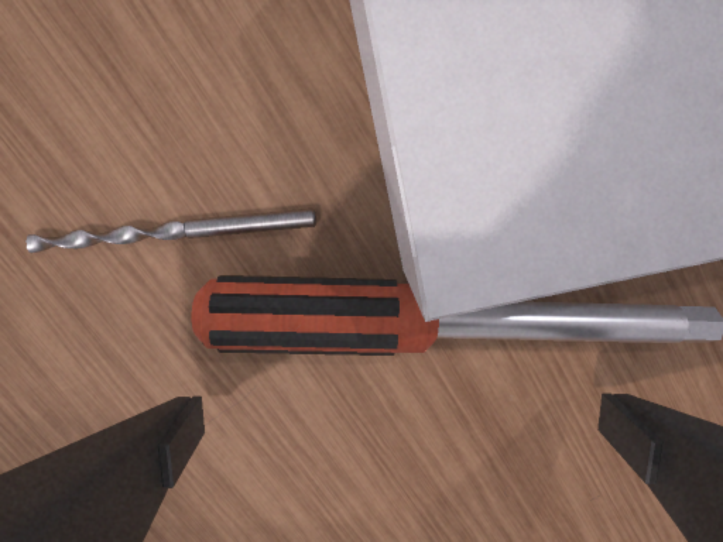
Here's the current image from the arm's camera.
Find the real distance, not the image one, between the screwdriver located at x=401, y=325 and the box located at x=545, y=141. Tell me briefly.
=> ~0.05m
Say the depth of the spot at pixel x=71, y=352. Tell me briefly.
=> Approximately 0.13m.
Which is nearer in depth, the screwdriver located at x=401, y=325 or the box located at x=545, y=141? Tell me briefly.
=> Looks like the box.
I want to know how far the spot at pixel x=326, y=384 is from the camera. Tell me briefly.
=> Depth: 0.13m.
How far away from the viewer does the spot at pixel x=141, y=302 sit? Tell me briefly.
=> Roughly 0.12m from the viewpoint.
